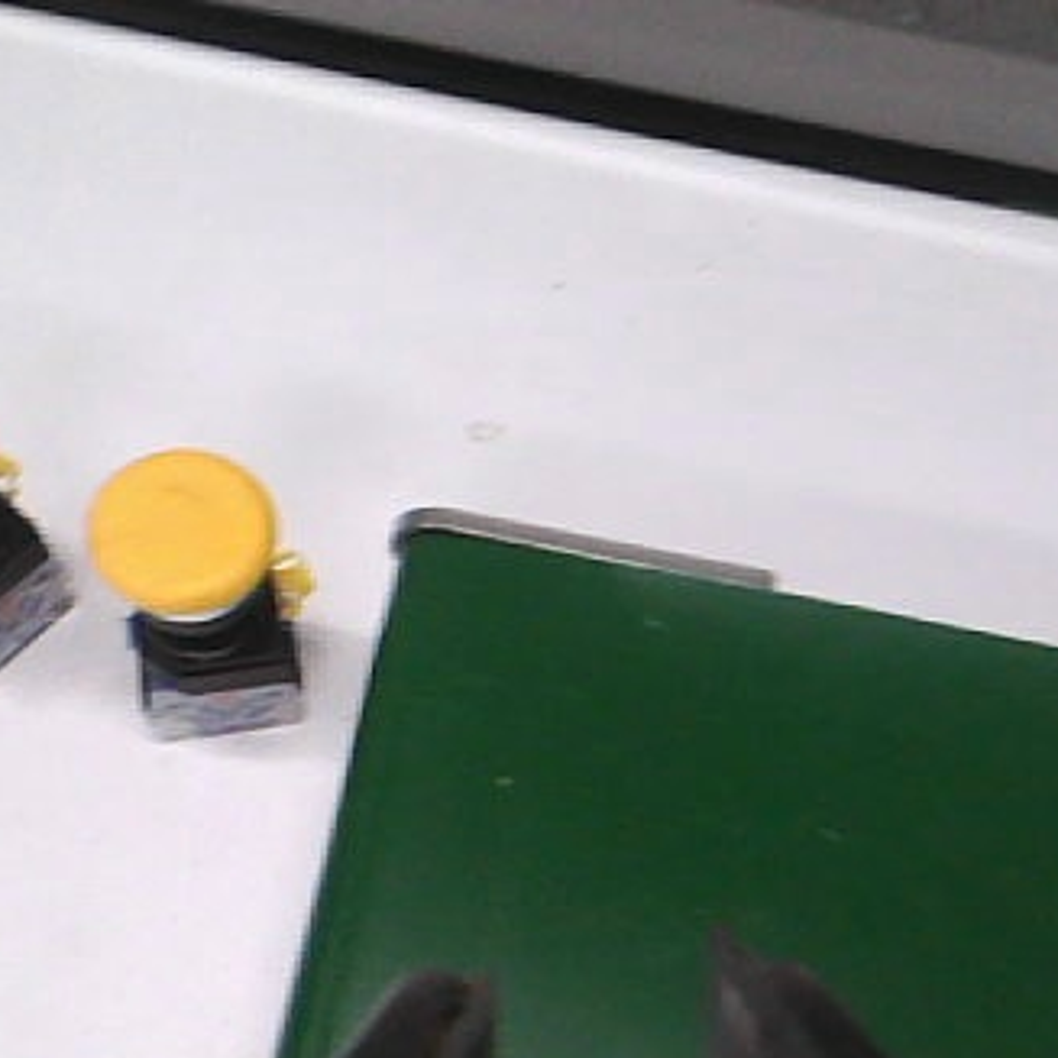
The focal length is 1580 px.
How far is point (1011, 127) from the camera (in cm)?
46.2
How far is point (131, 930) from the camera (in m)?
0.36
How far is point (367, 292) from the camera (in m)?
0.44
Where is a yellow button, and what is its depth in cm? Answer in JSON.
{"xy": [179, 525], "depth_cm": 32.2}
